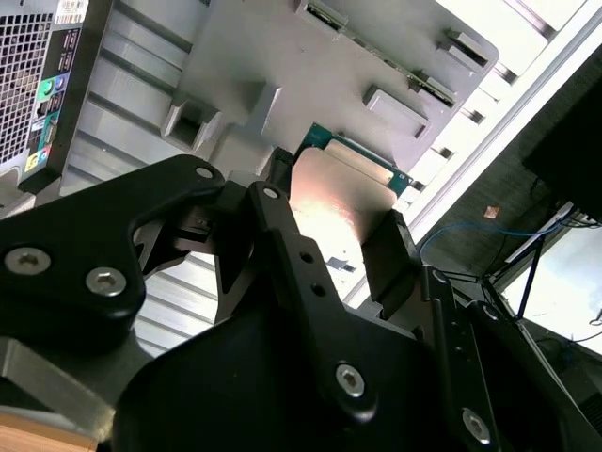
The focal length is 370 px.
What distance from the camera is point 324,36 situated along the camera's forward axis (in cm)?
29.1

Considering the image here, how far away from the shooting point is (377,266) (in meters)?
0.14

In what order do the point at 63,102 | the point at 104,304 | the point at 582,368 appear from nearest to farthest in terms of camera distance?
1. the point at 104,304
2. the point at 63,102
3. the point at 582,368

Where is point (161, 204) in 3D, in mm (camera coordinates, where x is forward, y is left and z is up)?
(89, 33, 5)

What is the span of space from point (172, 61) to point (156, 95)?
3.3 centimetres

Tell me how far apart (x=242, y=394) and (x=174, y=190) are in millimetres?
55

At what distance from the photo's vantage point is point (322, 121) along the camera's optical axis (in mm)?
326

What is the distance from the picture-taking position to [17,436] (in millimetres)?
788

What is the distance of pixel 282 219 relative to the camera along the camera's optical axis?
0.333ft

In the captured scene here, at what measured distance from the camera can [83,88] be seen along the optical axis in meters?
0.30

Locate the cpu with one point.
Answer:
[339, 201]

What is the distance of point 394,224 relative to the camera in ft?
0.47

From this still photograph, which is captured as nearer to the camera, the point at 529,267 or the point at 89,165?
the point at 89,165

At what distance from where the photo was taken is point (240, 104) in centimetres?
32.0

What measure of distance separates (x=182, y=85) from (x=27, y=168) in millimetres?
147

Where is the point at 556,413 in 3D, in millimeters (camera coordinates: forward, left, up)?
(83, -58, -43)

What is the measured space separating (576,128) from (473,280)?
1.931 feet

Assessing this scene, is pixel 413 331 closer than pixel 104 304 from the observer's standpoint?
No
